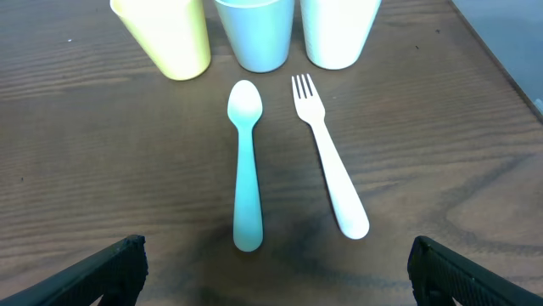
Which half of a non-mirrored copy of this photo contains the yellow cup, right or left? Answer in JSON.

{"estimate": "left"}

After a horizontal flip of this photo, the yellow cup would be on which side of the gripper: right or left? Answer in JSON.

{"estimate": "right"}

